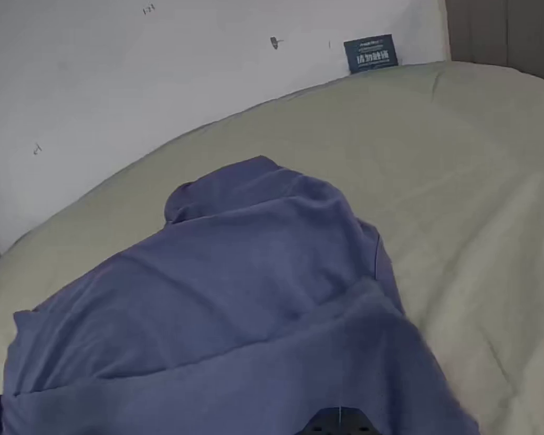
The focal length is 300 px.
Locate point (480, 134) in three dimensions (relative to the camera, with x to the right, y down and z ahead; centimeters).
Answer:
(29.9, -14.1, 36.5)

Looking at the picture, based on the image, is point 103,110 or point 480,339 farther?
point 103,110

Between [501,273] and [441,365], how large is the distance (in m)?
0.102

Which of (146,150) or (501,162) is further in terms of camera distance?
(146,150)

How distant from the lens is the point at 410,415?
0.131 m

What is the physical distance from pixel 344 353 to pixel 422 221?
0.550ft

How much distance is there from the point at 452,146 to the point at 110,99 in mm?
1065

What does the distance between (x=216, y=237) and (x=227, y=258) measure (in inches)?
1.36

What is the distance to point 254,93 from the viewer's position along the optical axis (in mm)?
989

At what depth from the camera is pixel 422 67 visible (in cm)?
79.1

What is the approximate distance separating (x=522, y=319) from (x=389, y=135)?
13.95 inches

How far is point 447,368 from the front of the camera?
0.159 m

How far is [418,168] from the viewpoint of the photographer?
0.346 meters

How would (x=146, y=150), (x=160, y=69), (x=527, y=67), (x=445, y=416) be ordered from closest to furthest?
(x=445, y=416), (x=527, y=67), (x=160, y=69), (x=146, y=150)

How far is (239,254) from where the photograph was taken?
304 mm

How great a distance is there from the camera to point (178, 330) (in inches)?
10.31

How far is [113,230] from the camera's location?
56.7cm

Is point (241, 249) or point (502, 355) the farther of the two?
point (241, 249)

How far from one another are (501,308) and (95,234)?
71.3cm

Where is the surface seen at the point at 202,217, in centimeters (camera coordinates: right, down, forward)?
(-8.5, -0.2, 36.4)

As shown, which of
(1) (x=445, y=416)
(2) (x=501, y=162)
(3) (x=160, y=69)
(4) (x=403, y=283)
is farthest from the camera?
(3) (x=160, y=69)

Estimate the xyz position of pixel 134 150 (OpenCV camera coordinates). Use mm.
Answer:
(-510, -258, 1039)

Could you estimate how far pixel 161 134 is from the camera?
102.3 cm
